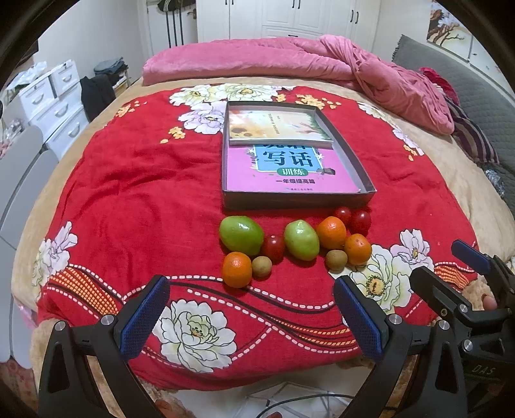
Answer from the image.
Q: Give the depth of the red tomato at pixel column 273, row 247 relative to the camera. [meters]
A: Roughly 0.226 meters from the viewpoint.
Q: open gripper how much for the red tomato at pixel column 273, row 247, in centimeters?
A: About 2.8 centimeters.
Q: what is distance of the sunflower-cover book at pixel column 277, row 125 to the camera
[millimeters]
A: Its depth is about 382 millimeters.
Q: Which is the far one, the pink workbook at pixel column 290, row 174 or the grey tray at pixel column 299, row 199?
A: That would be the pink workbook.
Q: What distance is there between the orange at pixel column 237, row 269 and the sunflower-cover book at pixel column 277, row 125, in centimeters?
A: Roughly 31.6 centimeters.
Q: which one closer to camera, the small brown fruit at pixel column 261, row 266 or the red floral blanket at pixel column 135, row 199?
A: The small brown fruit is closer to the camera.
